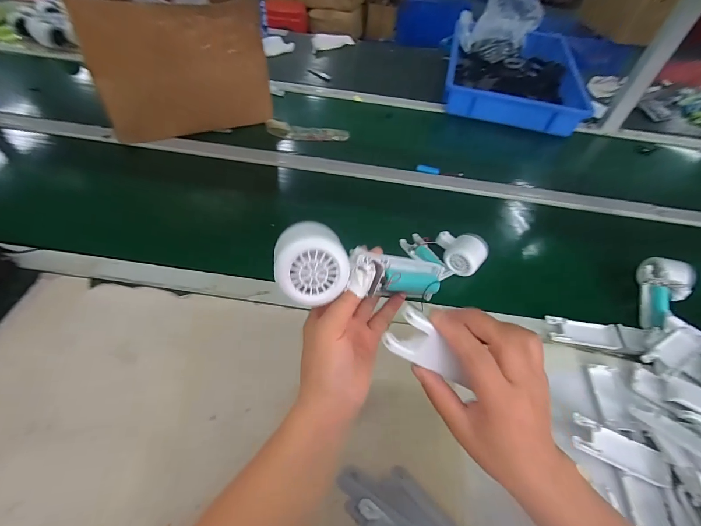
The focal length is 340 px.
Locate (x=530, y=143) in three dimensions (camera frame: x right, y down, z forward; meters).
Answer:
(0.532, -0.353, 0.989)

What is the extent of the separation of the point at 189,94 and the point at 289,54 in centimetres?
55.4

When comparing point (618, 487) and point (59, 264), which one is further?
point (59, 264)

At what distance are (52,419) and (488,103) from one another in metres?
1.045

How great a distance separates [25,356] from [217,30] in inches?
24.88

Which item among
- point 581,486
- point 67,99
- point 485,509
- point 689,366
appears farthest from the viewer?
point 67,99

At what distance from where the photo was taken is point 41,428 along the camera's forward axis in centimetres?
38.4

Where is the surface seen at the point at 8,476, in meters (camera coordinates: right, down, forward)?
(-0.357, 0.223, 0.352)

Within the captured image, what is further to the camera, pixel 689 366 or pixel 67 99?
pixel 67 99

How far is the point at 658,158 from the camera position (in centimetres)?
92.6

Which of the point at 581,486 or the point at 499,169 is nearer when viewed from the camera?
the point at 581,486

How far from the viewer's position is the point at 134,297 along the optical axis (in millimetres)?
499

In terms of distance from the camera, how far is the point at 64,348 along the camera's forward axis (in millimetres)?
449

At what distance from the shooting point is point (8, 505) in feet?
1.108

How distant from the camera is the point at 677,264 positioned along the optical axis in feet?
1.805

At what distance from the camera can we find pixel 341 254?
0.258 m

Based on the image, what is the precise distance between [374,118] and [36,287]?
2.790 feet

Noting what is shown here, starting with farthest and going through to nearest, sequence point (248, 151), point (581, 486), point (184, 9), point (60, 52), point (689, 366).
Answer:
point (60, 52) > point (248, 151) > point (184, 9) > point (689, 366) > point (581, 486)

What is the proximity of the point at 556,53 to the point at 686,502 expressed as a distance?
1.214 metres

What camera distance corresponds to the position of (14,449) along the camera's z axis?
36.7 cm

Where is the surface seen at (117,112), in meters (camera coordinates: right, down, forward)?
(-0.462, -0.300, 0.679)

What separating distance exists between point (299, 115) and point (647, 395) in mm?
950

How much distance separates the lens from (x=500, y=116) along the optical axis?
0.898m
